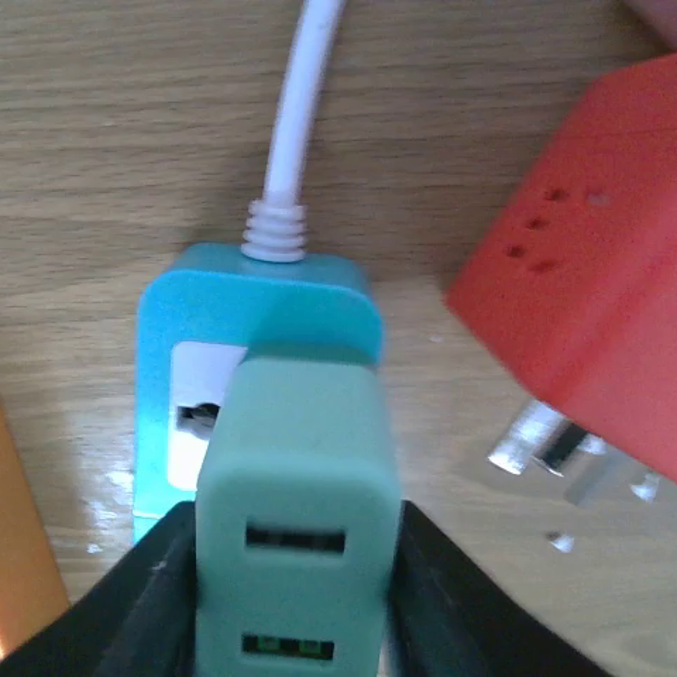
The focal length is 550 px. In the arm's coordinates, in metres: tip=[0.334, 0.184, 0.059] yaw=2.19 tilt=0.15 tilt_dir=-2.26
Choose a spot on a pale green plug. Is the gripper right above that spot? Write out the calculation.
Pale green plug: pixel (299, 492)
Where the gripper would land: (296, 530)
Gap right in the picture: about 0.002 m
Gap up in the picture: about 0.022 m
Picture right, in the arm's axes = (cos(yaw), sin(yaw)) = (cos(2.19), sin(2.19)) = (-0.580, 0.814)
Picture up, in the arm's axes = (-sin(yaw), cos(yaw)) = (-0.814, -0.580)
Move = gap right * picture right + gap up * picture up = 0.002 * (-0.580, 0.814) + 0.022 * (-0.814, -0.580) = (-0.019, -0.011) m
Target = tip + move = (0.334, 0.184) + (-0.019, -0.011) = (0.315, 0.173) m
Length of the move = sqrt((-0.019)^2 + (-0.011)^2) = 0.022 m
Lined up (within 0.02 m)? 0.022 >= 0.02, so no
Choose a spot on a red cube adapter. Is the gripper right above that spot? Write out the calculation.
Red cube adapter: pixel (600, 288)
Where the gripper would land: (296, 530)
Gap right in the picture: about 0.044 m
Gap up in the picture: about 0.042 m
Picture right, in the arm's axes = (cos(yaw), sin(yaw)) = (cos(2.19), sin(2.19)) = (-0.580, 0.814)
Picture up, in the arm's axes = (-sin(yaw), cos(yaw)) = (-0.814, -0.580)
Move = gap right * picture right + gap up * picture up = 0.044 * (-0.580, 0.814) + 0.042 * (-0.814, -0.580) = (-0.060, 0.011) m
Target = tip + move = (0.334, 0.184) + (-0.060, 0.011) = (0.274, 0.195) m
Length of the move = sqrt((-0.060)^2 + 0.011^2) = 0.061 m
Lined up (within 0.02 m)? 0.061 >= 0.02, so no
